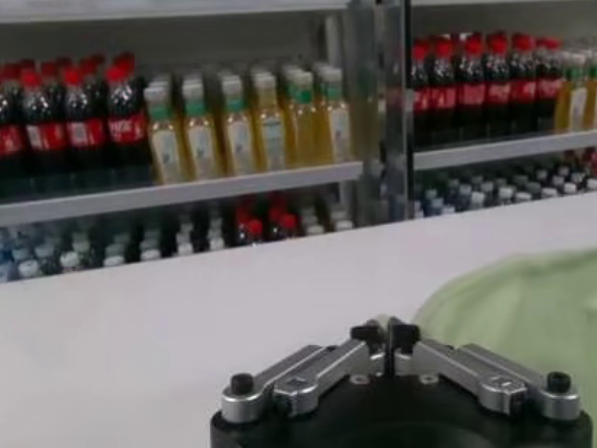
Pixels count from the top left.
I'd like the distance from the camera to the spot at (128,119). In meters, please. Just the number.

0.971

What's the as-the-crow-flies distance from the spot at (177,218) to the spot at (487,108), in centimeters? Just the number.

81.0

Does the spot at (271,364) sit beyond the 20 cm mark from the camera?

yes

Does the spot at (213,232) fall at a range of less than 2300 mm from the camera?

yes

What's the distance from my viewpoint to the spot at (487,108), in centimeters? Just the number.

109.7

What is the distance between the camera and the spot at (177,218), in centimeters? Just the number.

124.3

